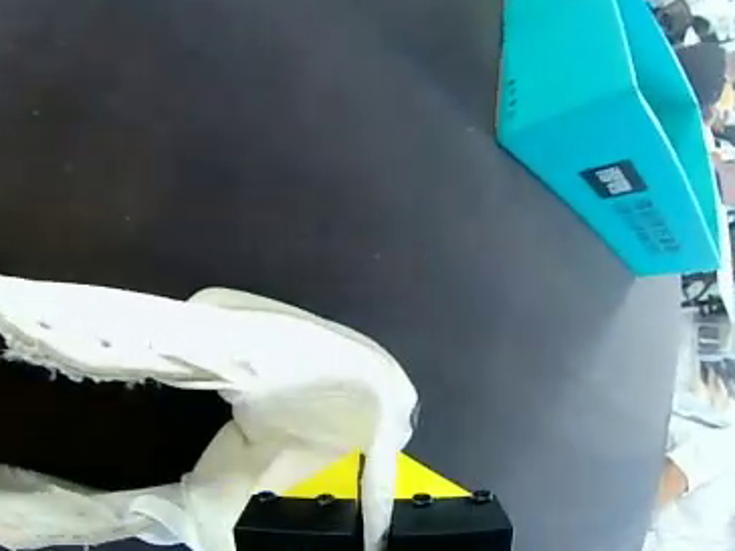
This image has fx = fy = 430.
(1) Point (73, 53) and the dark insole near (25, 394): which of them is farther from the lens? Format: JSON
Solution: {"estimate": "point (73, 53)"}
(2) Tell me how much more distant point (505, 233) is than point (200, 523). Use centimeters. Round it. Format: JSON
Solution: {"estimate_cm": 21}
(3) Can you tell how far point (140, 85) is from the camera (centimeters)? Round it. Format: JSON
Solution: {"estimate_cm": 19}
(4) What is the depth value of point (661, 317) (centimeters)? Round it. Format: JSON
Solution: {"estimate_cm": 61}
(5) Distance of point (560, 221) from the lens (centimeters)? Round it. Format: JSON
Solution: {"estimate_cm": 41}
